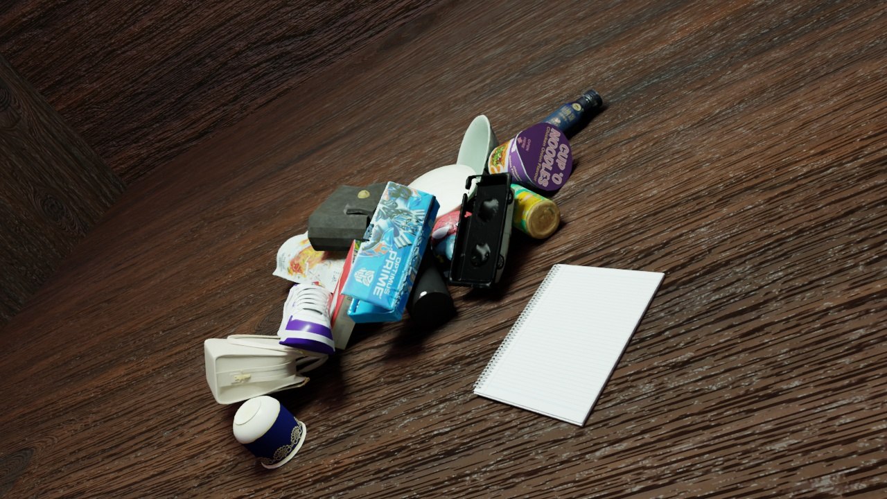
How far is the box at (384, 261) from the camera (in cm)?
102.5
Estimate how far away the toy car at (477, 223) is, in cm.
104.3
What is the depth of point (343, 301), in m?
1.119
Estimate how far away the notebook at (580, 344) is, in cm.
85.5
